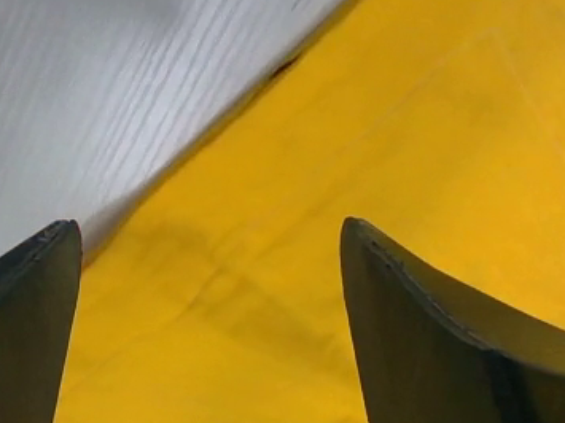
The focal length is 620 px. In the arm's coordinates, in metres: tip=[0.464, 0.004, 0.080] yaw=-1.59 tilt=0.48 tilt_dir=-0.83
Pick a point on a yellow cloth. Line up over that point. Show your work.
Yellow cloth: at (467, 110)
Spot straight below the gripper: (145, 127)
Offset right in the picture: about 0.122 m
Offset up in the picture: about -0.015 m (as if seen from straight overhead; perspective puts the point's pixel above the landing spot)
Picture right, in the arm's axes = (cos(yaw), sin(yaw)) = (cos(-1.59), sin(-1.59)) = (-0.019, -1.000)
Picture up, in the arm's axes = (-sin(yaw), cos(yaw)) = (1.000, -0.019)
Move = offset right * picture right + offset up * picture up = 0.122 * (-0.019, -1.000) + (-0.015) * (1.000, -0.019) = (-0.017, -0.122) m
Goal = tip + move = (0.464, 0.004) + (-0.017, -0.122) = (0.447, -0.118) m
Distance to move = sqrt((-0.017)^2 + (-0.122)^2) = 0.123 m
Already lined up (within 0.02 m)? 0.123 >= 0.02, so no
